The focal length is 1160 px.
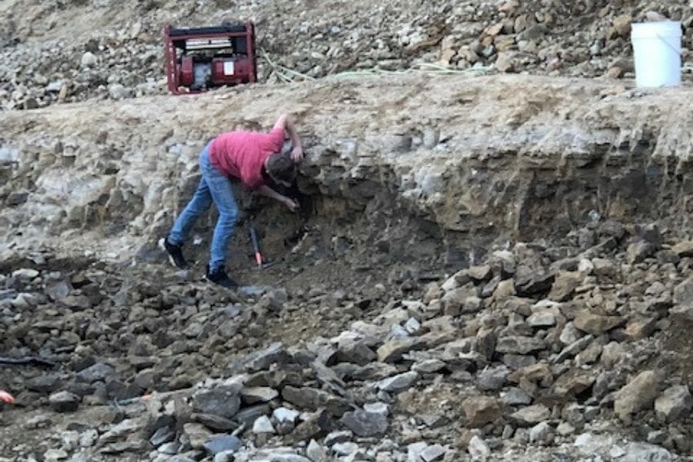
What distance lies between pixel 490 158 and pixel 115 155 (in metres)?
3.52

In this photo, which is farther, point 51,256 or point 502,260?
point 51,256

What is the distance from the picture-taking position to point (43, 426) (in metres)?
6.38

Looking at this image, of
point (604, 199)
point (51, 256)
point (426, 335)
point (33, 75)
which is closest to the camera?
point (426, 335)

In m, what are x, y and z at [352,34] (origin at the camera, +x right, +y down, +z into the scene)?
(0.07, -2.27, 13.40)

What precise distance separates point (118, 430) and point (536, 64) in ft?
21.2

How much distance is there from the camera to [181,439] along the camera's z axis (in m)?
5.84

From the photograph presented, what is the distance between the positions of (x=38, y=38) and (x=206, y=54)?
579 cm

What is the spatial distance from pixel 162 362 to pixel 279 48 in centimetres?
723

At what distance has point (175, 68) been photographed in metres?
11.3

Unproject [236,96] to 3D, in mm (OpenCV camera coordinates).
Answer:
(-977, -1189, 10258)

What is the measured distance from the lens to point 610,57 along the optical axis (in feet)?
36.0

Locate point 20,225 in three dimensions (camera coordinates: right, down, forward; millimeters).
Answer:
(-2883, -44, 10250)

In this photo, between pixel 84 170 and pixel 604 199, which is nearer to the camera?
pixel 604 199

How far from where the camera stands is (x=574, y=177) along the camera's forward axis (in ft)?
27.1

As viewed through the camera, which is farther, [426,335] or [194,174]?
[194,174]

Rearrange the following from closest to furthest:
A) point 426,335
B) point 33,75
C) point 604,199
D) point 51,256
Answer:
point 426,335, point 604,199, point 51,256, point 33,75

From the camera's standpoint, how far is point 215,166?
8914 millimetres

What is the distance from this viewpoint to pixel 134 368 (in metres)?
7.30

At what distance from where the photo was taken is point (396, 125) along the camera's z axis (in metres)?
9.06

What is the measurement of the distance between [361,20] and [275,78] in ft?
4.94

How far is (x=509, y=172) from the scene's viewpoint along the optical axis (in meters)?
8.45

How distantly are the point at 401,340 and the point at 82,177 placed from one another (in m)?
4.46
